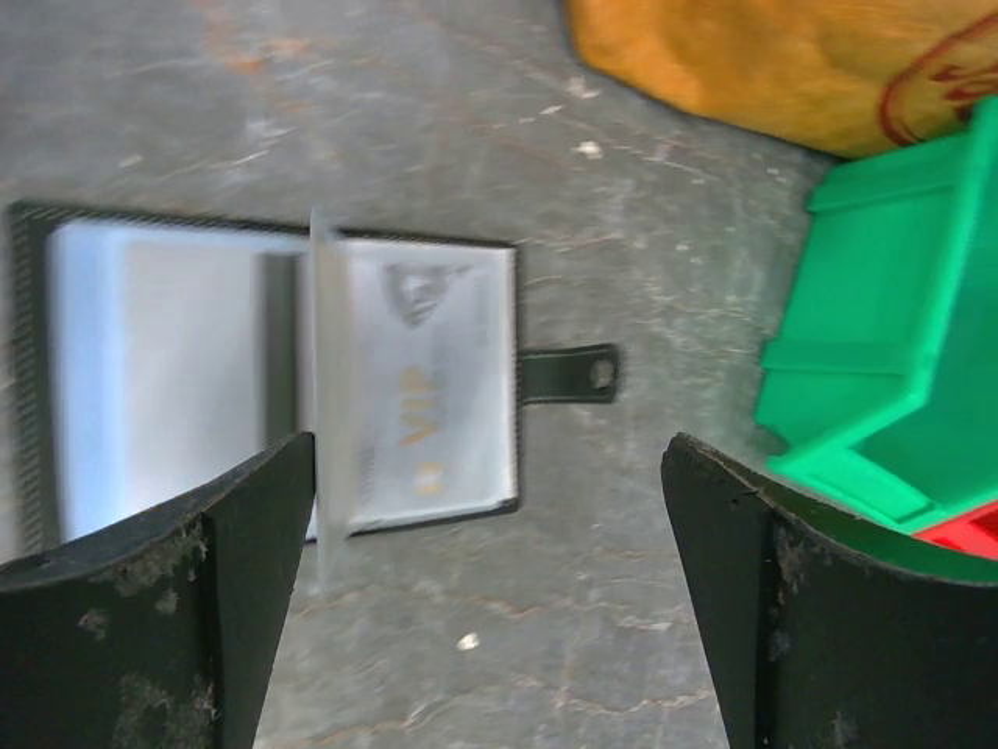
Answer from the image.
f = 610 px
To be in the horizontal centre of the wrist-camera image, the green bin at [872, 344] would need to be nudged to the left.
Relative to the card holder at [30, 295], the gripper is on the right.
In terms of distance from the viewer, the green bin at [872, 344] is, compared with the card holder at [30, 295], farther.
